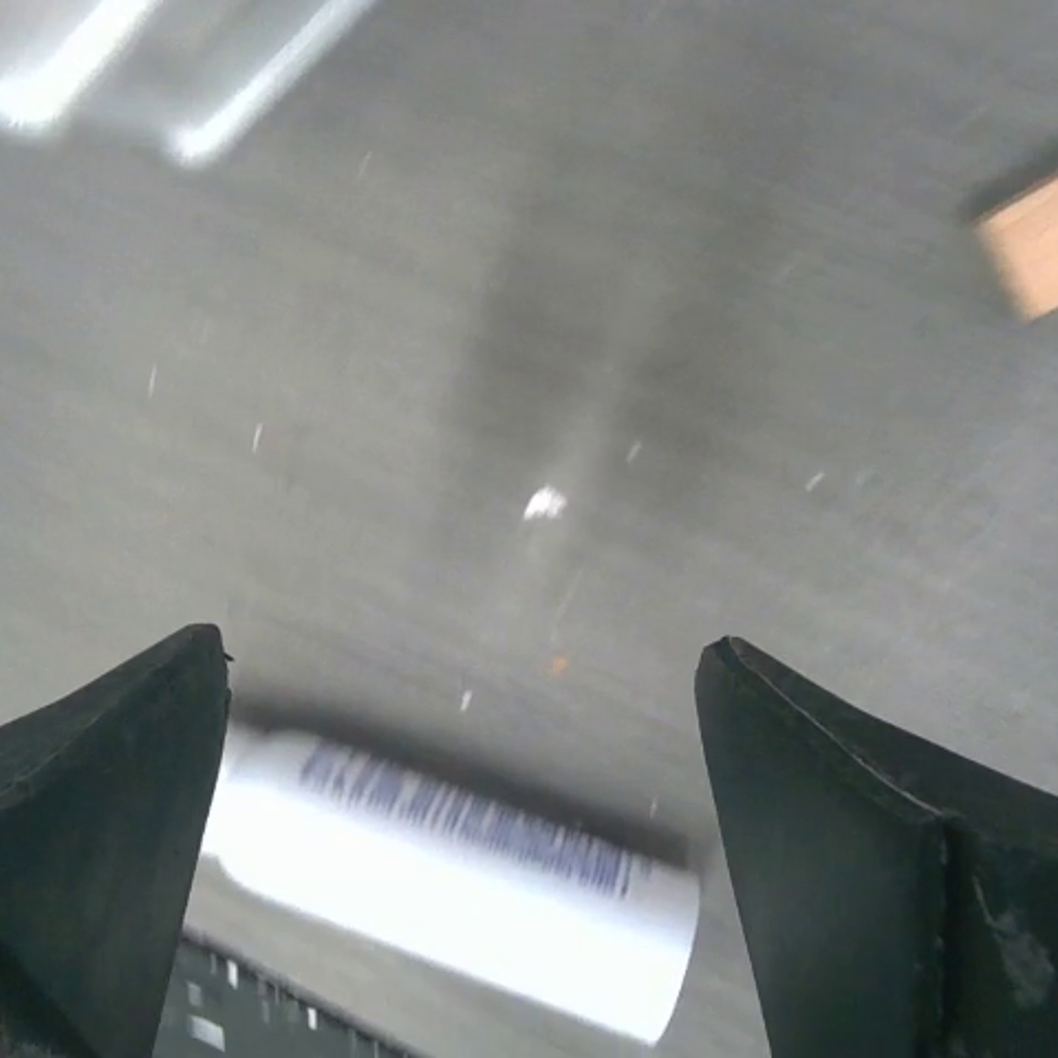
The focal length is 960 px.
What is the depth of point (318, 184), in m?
0.24
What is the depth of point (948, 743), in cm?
24.5
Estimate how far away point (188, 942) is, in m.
0.32
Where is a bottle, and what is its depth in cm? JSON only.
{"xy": [479, 887], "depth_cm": 24.5}
